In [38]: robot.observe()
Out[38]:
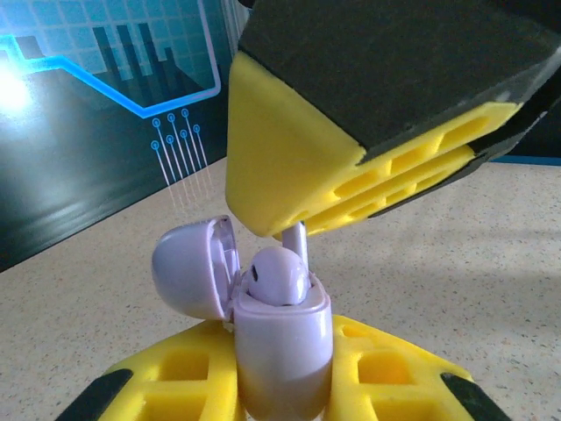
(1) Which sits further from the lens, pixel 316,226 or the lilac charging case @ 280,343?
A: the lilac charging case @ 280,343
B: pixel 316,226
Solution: B
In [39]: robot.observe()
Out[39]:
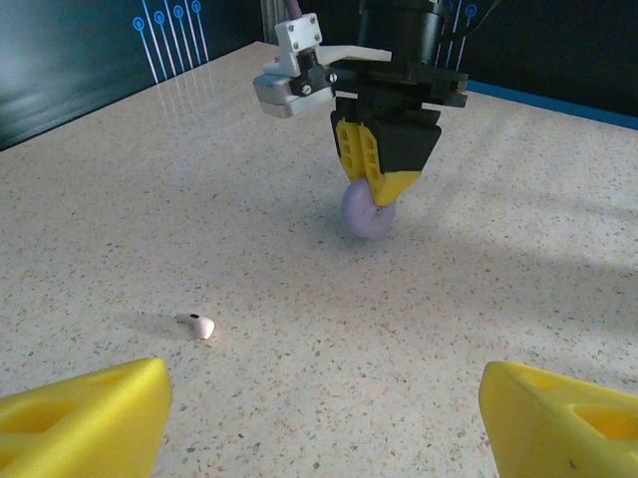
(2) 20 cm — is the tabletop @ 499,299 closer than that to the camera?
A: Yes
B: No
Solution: B
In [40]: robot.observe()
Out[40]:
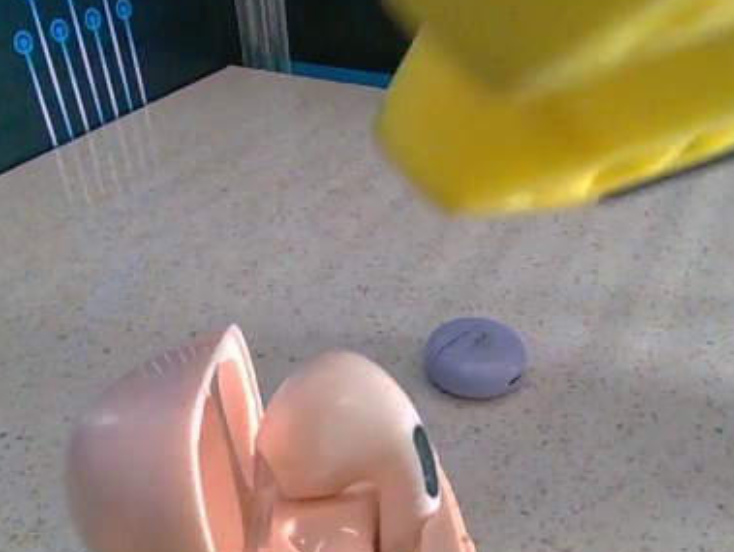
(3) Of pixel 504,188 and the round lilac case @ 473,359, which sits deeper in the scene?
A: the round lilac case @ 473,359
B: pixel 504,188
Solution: A
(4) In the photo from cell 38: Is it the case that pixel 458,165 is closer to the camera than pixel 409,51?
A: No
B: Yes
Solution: A
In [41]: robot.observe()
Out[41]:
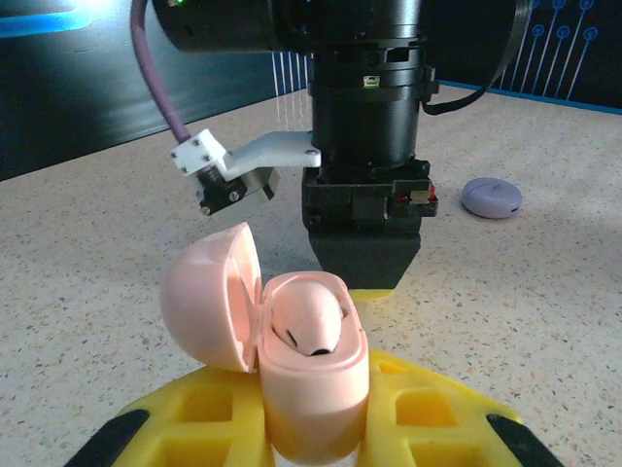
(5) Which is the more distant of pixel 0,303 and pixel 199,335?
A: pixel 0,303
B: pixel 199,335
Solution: A
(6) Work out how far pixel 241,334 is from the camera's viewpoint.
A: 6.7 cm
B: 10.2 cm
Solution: A
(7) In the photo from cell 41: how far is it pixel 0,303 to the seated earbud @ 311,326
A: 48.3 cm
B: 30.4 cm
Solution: B
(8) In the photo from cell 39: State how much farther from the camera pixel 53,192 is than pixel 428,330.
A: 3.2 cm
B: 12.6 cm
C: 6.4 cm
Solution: B
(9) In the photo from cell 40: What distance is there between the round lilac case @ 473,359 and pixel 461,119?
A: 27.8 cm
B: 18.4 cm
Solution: A
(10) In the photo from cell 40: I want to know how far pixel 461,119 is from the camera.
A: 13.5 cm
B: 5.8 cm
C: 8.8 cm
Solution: C
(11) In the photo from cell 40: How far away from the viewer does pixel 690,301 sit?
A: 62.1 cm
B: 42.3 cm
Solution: B
